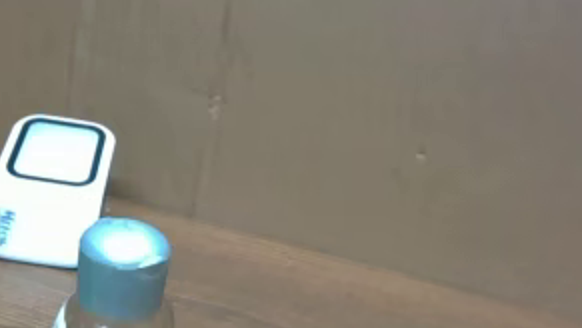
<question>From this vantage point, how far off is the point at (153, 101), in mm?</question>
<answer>About 630 millimeters from the camera.</answer>
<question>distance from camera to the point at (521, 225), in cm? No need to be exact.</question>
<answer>Its depth is about 61 centimeters.</answer>
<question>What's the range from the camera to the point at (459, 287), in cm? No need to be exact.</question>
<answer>63 centimeters or so.</answer>
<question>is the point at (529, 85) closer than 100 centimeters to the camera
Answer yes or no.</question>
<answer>yes</answer>
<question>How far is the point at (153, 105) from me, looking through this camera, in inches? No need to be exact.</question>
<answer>I'd estimate 25 inches.</answer>
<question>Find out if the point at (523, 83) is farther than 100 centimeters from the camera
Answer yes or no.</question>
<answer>no</answer>
